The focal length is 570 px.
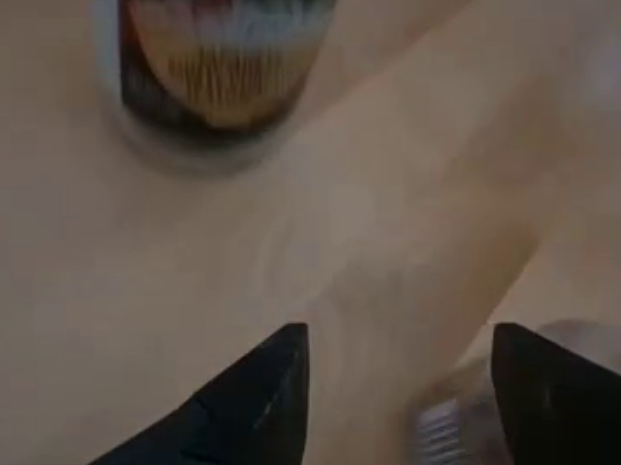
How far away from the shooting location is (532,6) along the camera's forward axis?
26.1cm

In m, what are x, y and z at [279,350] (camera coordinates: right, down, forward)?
(-0.005, 0.019, 0.091)

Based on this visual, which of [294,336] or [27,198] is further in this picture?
[27,198]

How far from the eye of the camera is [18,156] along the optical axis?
0.530ft

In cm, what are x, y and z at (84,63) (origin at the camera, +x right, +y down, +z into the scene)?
(-6.9, -5.2, 18.1)

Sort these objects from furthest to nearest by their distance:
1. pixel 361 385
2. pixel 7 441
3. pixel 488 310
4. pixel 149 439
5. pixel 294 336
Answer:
1. pixel 488 310
2. pixel 361 385
3. pixel 7 441
4. pixel 294 336
5. pixel 149 439

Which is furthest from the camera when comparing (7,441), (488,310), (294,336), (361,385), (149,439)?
(488,310)

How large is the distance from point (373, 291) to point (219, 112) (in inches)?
2.68

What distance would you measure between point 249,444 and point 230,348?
87mm

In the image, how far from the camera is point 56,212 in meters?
0.157

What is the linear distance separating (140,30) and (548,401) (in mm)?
110

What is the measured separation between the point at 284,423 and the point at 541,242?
145 mm

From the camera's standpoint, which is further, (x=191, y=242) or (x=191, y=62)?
(x=191, y=242)

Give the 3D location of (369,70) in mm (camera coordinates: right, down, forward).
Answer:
(23, -60, 213)

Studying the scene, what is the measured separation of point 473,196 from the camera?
0.198m

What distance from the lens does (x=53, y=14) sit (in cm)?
18.7

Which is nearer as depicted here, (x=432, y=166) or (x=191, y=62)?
(x=191, y=62)

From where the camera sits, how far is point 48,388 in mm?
136

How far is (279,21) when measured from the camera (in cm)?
12.4

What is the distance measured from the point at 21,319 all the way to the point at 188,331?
1.55 inches

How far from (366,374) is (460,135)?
101 millimetres

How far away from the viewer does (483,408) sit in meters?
0.145

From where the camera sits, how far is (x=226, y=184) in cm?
17.4
